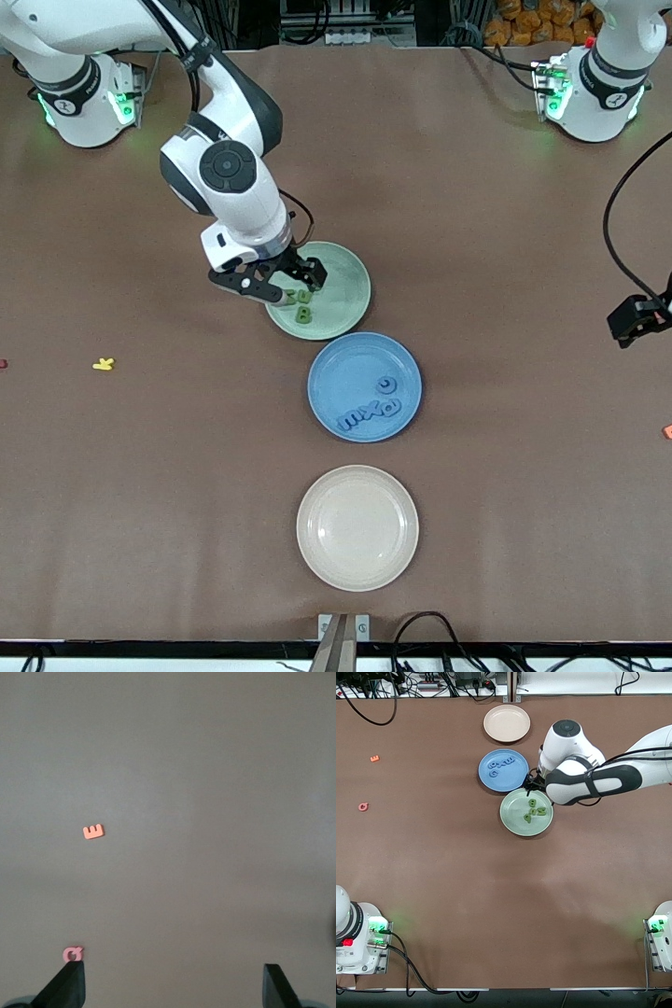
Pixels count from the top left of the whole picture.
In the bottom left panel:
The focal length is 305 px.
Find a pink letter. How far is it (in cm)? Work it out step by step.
Location: (73, 953)
Endpoints: (63, 955), (83, 952)
Size in pixels = sqrt((83 - 63)**2 + (955 - 952)**2) = 20 px
True size ~ 3.7 cm
Distance = focal length * true size / size in pixels = 305 * 3.7 / 20 = 56.4 cm
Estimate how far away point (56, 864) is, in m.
0.533
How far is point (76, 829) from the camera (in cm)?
52.6
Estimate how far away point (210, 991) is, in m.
0.536
